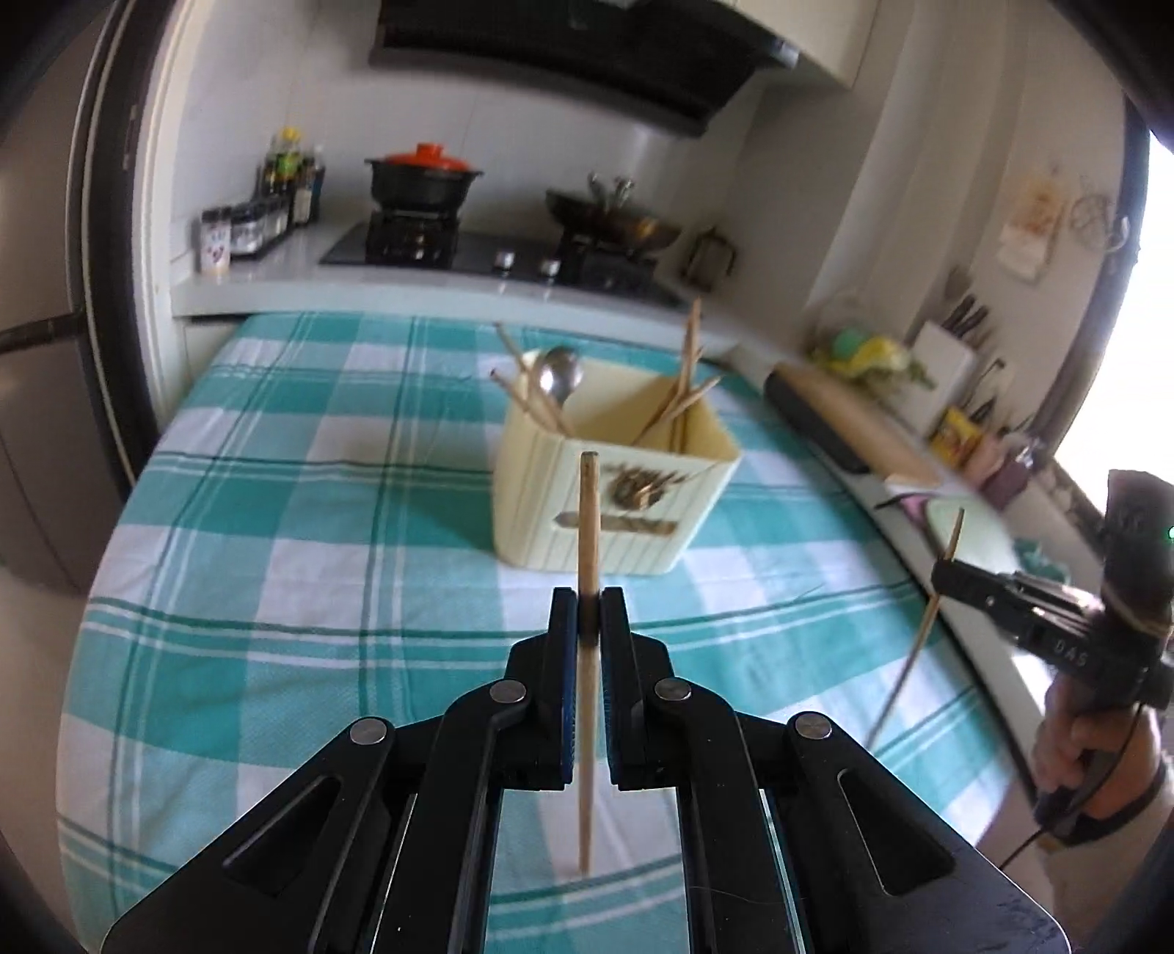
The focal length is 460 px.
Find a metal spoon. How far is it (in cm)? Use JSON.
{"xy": [560, 372], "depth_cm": 36.4}
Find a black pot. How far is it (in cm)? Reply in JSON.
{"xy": [401, 187], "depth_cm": 67.0}
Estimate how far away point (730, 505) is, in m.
0.493
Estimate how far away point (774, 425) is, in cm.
71.2
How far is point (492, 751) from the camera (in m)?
0.064
